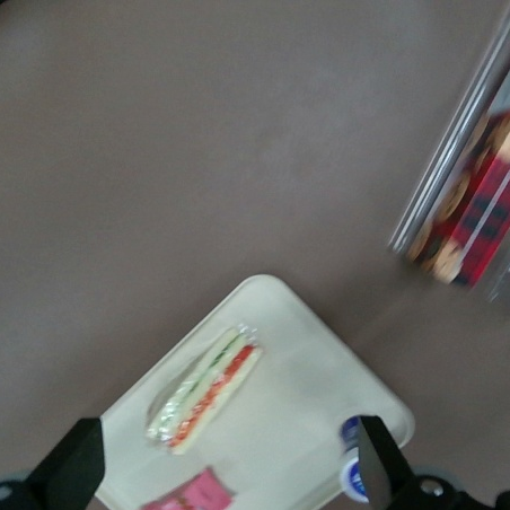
Prompt: how far in front of the tool tip is the tray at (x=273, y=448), along the approach
Response: Roughly 0.35m

Prompt: What's the left-right and up-down distance between where the gripper is pointing and the tray?
Response: Right: 0.02m; down: 0.21m

